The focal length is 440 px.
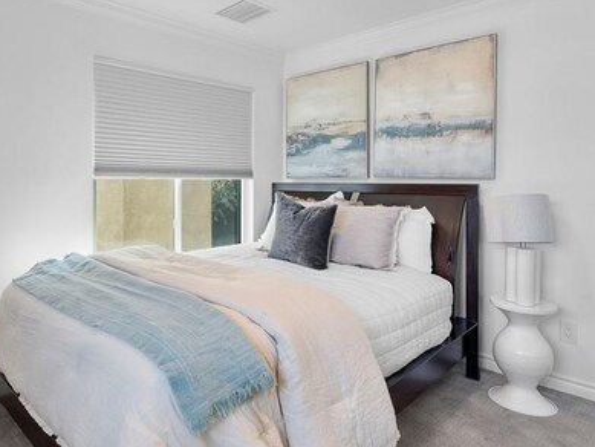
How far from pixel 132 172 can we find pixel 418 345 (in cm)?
210

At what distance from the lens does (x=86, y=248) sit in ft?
9.19

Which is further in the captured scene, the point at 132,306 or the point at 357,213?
the point at 357,213

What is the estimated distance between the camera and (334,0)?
2.90 metres

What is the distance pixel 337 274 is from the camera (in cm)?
273

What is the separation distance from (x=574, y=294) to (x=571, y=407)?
620mm

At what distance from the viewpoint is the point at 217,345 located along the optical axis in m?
1.45

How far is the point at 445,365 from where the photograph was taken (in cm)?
277

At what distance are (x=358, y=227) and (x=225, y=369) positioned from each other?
1786 millimetres

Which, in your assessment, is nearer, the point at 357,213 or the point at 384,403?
the point at 384,403

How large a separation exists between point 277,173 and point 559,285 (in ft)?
7.44

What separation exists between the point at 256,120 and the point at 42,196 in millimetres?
1981

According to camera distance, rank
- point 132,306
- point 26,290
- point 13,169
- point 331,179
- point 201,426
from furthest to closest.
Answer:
point 331,179, point 13,169, point 26,290, point 132,306, point 201,426

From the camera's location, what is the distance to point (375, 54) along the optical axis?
11.6ft

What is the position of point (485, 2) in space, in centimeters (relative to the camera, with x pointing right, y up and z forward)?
(120, 145, 300)

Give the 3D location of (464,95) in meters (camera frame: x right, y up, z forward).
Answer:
(1.09, 0.87, 3.12)

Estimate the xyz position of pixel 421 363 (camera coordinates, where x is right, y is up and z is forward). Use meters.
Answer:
(0.60, -0.70, 2.44)

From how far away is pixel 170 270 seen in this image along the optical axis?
7.24 feet

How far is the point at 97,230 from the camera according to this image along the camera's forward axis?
9.68 ft

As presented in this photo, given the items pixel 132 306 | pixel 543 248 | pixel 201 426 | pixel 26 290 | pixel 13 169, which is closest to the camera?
pixel 201 426

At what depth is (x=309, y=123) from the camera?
3.93m

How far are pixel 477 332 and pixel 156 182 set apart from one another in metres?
2.48
